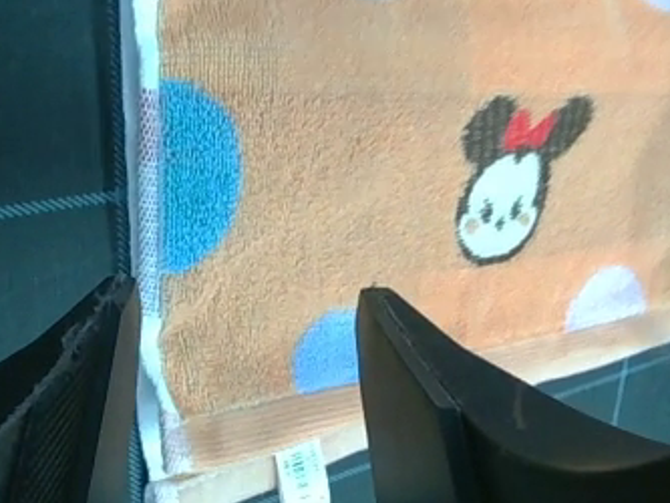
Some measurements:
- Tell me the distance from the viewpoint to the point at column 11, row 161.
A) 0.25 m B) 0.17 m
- B
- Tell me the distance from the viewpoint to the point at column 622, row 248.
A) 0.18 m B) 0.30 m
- B
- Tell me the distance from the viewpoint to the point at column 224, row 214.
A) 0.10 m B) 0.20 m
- B
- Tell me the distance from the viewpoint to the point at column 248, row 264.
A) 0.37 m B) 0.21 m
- B
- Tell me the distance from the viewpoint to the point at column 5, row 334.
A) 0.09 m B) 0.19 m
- B
